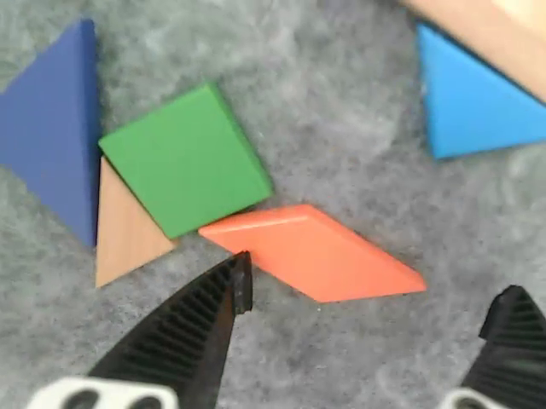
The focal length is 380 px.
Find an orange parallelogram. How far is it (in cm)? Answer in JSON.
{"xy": [316, 250], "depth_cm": 12.4}
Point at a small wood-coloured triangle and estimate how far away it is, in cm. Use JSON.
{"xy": [124, 225], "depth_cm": 11.9}
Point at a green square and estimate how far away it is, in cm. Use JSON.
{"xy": [183, 162], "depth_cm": 11.0}
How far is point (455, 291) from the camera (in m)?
0.141
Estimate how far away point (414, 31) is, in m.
0.102
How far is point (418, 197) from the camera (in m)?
0.124
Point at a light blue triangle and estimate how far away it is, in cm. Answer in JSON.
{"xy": [473, 94], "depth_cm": 10.1}
